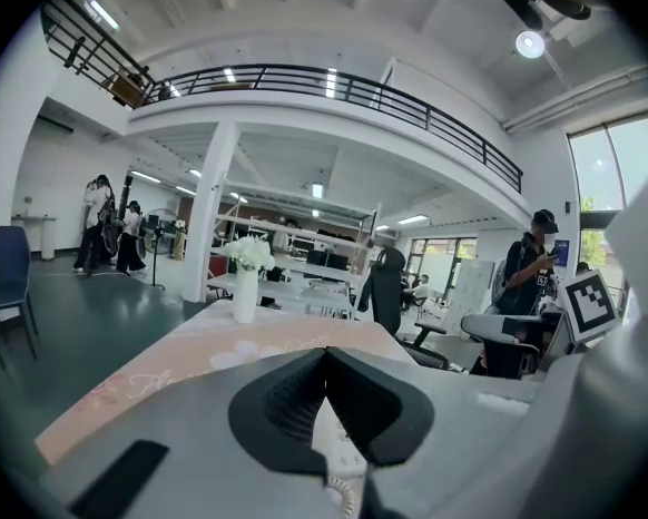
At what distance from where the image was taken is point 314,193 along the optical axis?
3.551 metres

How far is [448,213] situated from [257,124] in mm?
4120

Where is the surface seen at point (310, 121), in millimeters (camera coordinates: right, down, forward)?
(-163, -1617, 1666)

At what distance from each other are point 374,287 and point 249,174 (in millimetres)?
4028

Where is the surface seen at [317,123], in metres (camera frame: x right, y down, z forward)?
(-0.071, -1.601, 1.671)

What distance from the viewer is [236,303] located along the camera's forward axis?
1.554 feet

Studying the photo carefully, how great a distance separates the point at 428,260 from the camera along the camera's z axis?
15.097 feet

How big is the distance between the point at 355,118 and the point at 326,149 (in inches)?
35.21

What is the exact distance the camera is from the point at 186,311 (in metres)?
1.598

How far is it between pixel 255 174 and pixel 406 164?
3355 millimetres

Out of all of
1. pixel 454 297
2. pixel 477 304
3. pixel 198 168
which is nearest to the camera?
pixel 477 304

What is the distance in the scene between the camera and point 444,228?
4.133m

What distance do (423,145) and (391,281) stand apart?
6.302 ft

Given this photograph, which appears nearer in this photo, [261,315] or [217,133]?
[261,315]

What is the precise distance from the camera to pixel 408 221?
3951mm

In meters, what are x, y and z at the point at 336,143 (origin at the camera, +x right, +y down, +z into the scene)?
(0.156, -1.427, 1.832)

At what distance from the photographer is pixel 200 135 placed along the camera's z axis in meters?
2.212

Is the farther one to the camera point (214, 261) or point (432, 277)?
point (432, 277)

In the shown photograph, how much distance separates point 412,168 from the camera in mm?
1918

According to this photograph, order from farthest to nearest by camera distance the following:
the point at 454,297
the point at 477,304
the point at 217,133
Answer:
the point at 454,297 > the point at 477,304 > the point at 217,133

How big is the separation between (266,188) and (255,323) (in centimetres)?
173.1

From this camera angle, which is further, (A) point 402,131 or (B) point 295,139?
(B) point 295,139

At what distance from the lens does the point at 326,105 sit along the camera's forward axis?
1.568 metres
